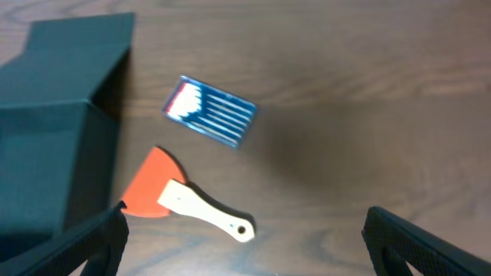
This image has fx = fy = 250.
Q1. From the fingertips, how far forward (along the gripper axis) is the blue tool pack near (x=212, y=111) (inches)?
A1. 11.4 in

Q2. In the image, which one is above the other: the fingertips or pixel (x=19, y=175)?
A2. pixel (x=19, y=175)

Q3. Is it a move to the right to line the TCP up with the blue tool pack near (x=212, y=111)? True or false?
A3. false

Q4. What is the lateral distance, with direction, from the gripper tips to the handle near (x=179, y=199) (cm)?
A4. 8.3 cm left

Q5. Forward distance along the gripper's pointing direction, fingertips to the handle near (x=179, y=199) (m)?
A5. 0.185 m

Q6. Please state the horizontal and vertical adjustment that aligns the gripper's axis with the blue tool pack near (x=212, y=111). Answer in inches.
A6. 1.9 in left and 2.0 in down

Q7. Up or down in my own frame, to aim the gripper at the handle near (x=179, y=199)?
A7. down

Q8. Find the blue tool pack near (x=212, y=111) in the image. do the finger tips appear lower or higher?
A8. lower

